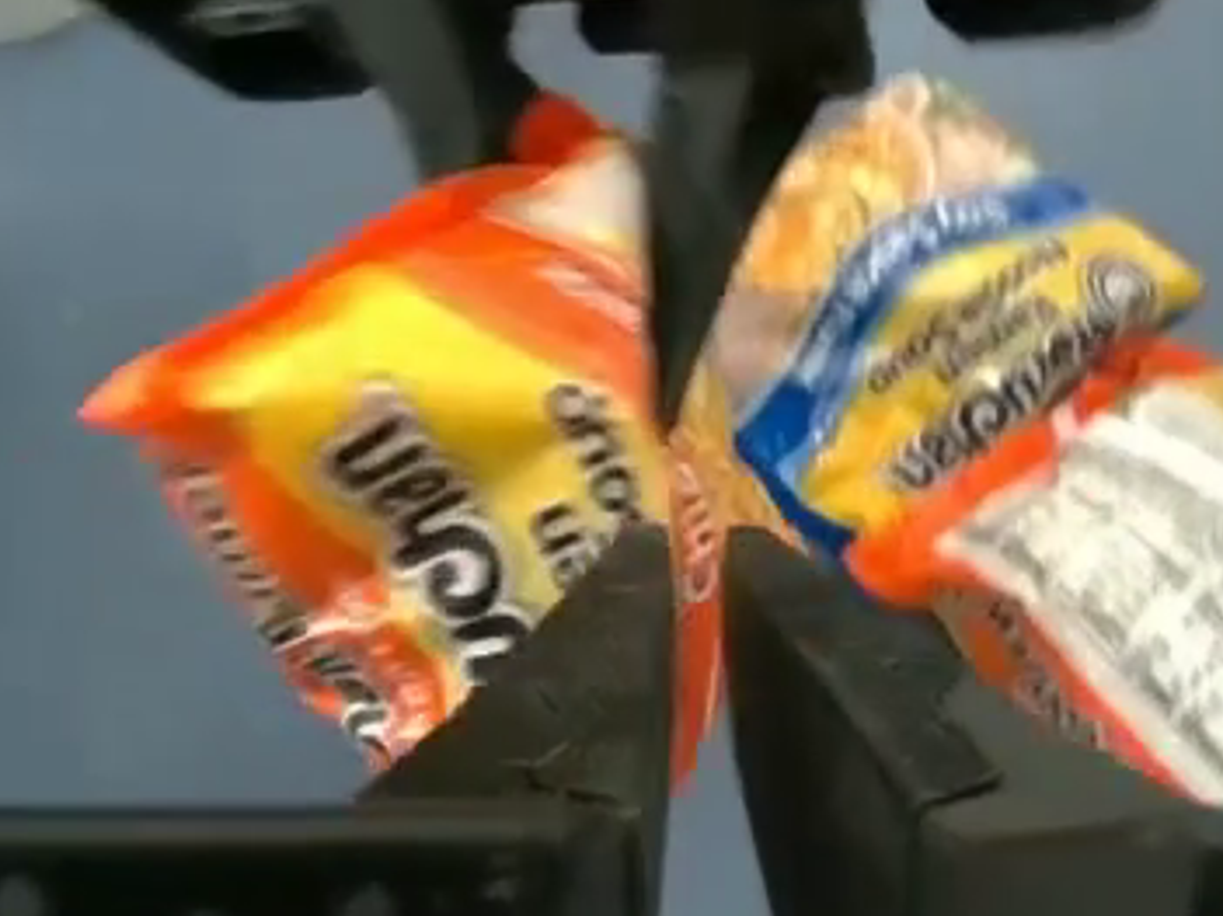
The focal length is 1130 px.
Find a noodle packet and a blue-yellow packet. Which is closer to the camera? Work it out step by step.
Noodle packet: at (1179, 576), depth: about 24.7 cm
Blue-yellow packet: at (998, 280), depth: about 29.6 cm
Compare the depths: 24.7 < 29.6
Closer to the camera: noodle packet
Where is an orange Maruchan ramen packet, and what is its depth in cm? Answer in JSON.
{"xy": [395, 423], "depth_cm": 13.6}
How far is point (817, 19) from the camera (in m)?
0.18
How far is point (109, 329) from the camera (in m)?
0.32
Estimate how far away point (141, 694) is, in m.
0.27
